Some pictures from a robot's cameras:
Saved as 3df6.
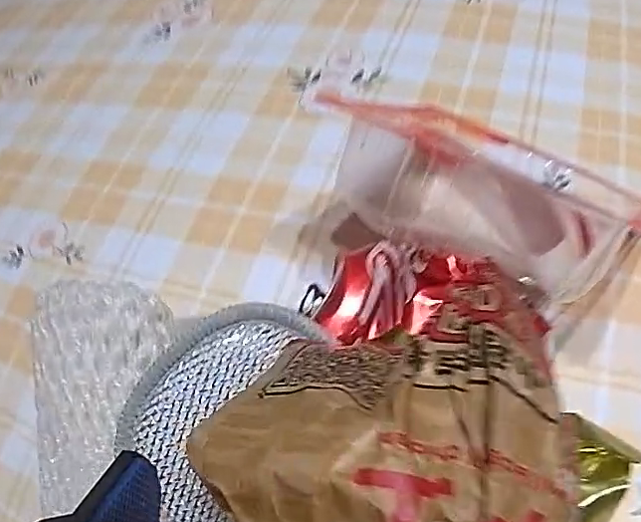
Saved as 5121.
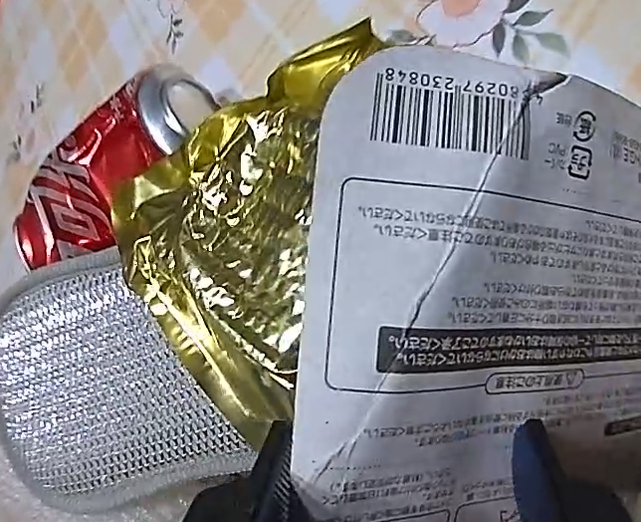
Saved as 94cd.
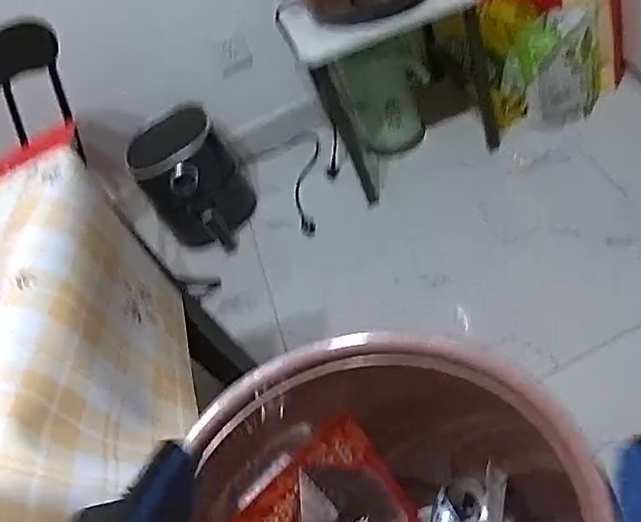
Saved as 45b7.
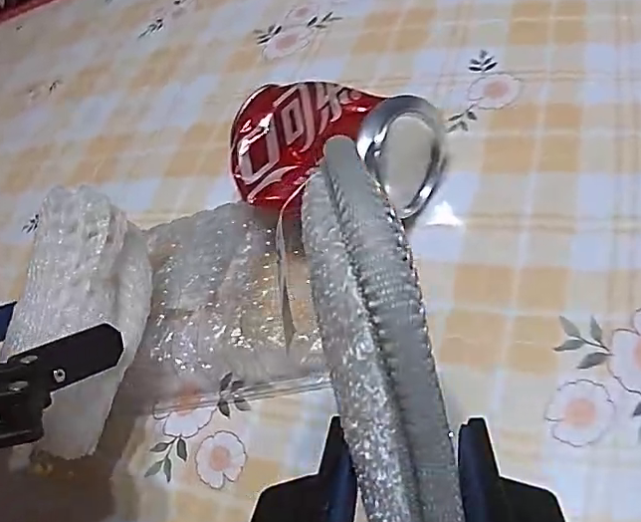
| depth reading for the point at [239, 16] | 49 centimetres. |
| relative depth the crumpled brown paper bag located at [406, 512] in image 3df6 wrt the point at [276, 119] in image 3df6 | -28 centimetres. |
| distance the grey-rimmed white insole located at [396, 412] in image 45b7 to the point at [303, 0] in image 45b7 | 44 centimetres. |
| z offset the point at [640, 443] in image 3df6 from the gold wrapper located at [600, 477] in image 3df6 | 4 centimetres. |
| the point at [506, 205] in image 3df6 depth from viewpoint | 23 centimetres. |
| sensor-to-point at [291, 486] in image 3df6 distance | 13 centimetres. |
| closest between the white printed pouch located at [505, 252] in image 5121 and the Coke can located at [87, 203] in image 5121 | The white printed pouch. |
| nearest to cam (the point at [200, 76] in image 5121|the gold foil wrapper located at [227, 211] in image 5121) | The gold foil wrapper located at [227, 211] in image 5121. |
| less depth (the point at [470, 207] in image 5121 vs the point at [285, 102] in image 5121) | The point at [470, 207] in image 5121. |
